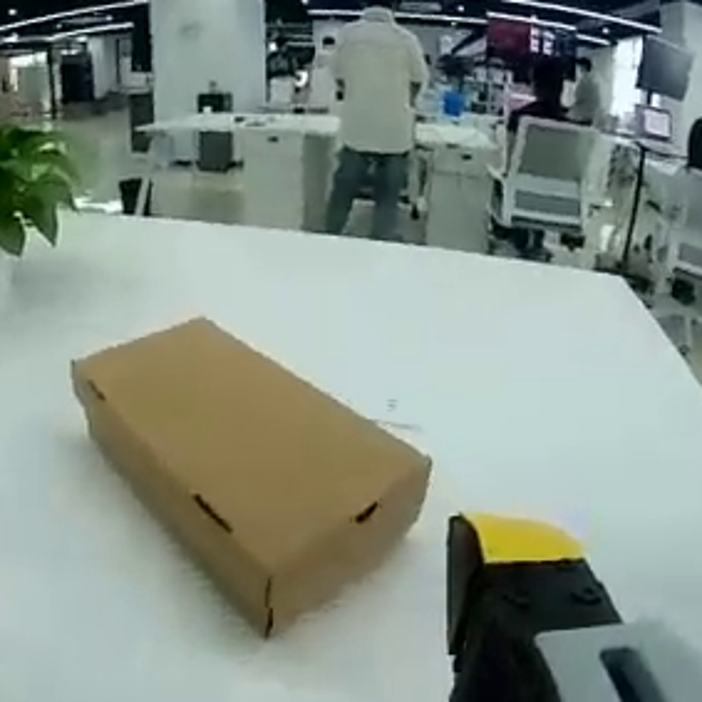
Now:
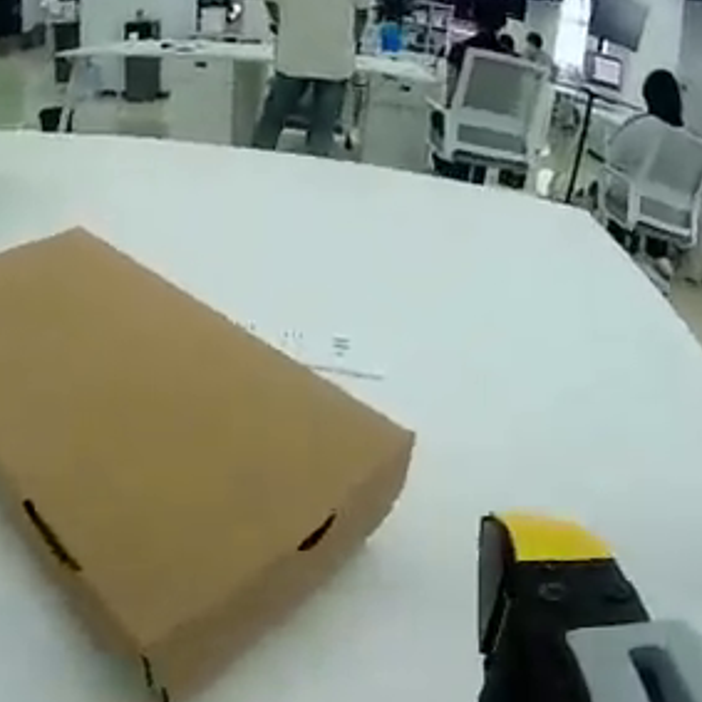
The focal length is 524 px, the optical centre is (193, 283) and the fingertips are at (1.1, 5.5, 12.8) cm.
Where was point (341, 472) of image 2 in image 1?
[378, 477]
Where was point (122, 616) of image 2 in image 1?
[252, 550]
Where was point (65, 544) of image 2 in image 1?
[221, 516]
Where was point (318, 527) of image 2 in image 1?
[366, 509]
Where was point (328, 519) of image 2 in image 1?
[372, 506]
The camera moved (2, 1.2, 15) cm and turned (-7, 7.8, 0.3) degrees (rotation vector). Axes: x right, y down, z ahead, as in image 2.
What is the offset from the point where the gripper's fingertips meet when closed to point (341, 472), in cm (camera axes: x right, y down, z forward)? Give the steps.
Match in image 1: (378, 477)
Lens distortion: too large to triangulate
Estimated depth ≈ 20.2 cm
Right of the camera ≈ 6.1 cm
Down from the camera ≈ 7.9 cm
From the fingertips = (right, down, depth) − fingertips = (6.1, 7.9, 20.2) − (1.1, 5.5, 12.8) = (5.0, 2.4, 7.4) cm
Would the fingertips close on that exact spot? no
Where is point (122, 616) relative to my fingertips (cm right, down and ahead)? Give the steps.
Match in image 1: (252, 550)
Lens distortion: large, but it has little effect on this depth
Corrected for the turn = (252, 550) rotated by (7, -7.8, -0.3) degrees = (180, 472)
Shift in y = 472 − 616 = -144 px
Pixels from centre = 472 − 283 = 189 px
Depth = (focal length × move down − pixels from centre × move ahead) ÷ shift = (524 × 1.2 − 189 × 15) ÷ (-144) = (628.8 − 2835) ÷ (-144) = -2206.2 ÷ (-144) = 15.3 cm
Right of the camera ≈ -2.4 cm
Down from the camera ≈ 11.5 cm
From the fingertips = (right, down, depth) − fingertips = (-2.4, 11.5, 15.3) − (1.1, 5.5, 12.8) = (-3.5, 6.0, 2.5) cm
Would the fingertips close on that exact spot? no
